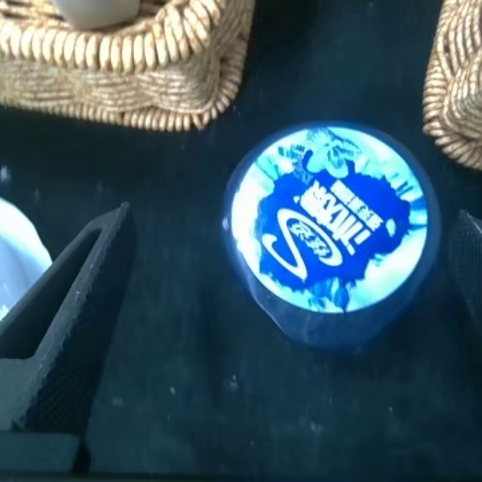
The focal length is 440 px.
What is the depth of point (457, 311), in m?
0.166
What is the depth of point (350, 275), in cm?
8.5
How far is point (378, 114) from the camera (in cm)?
16.8
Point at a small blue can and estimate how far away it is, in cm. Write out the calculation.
Position in the image: (332, 222)
Endpoints: (262, 143), (403, 310)
Size in pixels = √((403 − 262)² + (310 − 143)²) = 219 px
Real size ≈ 4.5 cm
Depth = focal length × real size / size in pixels = 440 × 4.5 / 219 = 9.0 cm
